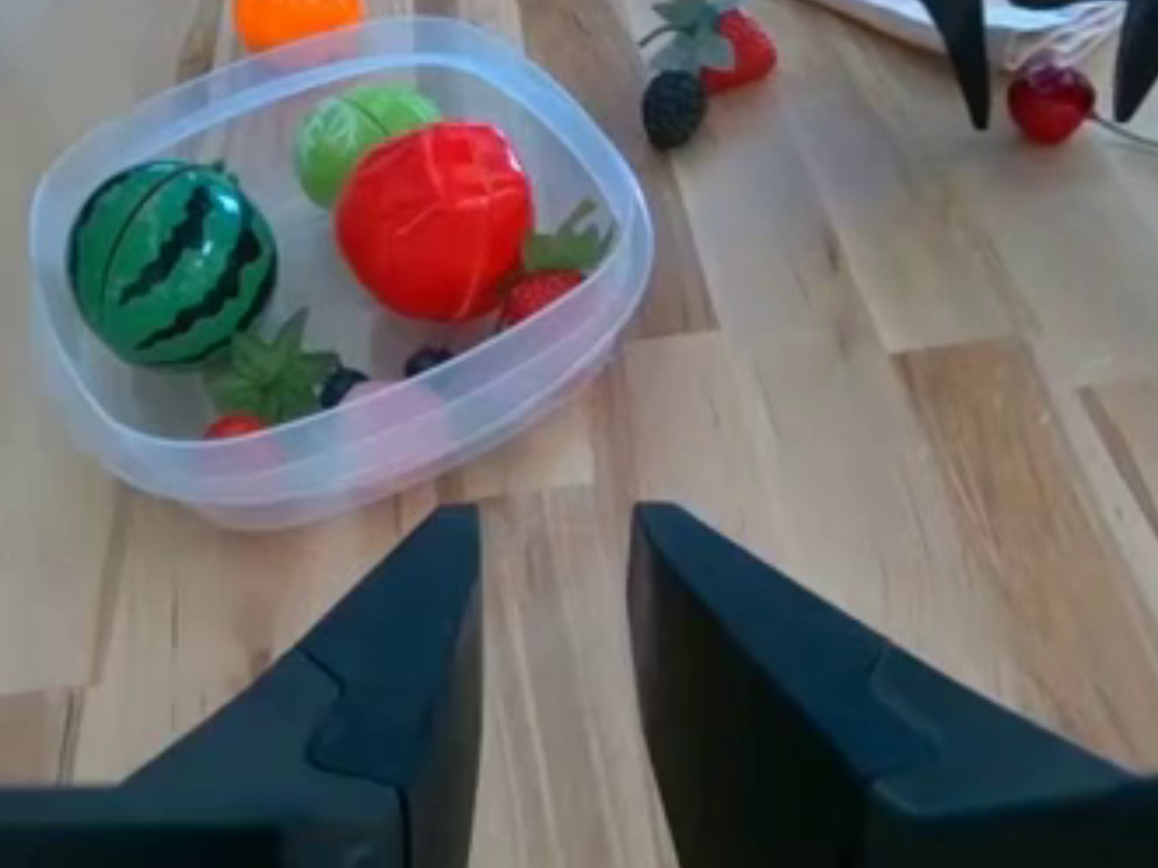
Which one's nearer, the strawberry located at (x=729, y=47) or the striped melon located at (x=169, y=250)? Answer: the striped melon
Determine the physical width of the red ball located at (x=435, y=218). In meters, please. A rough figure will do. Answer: 0.06 meters
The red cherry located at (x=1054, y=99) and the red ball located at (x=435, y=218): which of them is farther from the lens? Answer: the red cherry
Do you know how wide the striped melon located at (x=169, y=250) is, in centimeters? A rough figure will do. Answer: 6 centimeters
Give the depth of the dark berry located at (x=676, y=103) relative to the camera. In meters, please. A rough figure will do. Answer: 0.38 meters
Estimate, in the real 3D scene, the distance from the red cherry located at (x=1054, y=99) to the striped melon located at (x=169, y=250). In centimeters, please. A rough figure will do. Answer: 27 centimeters
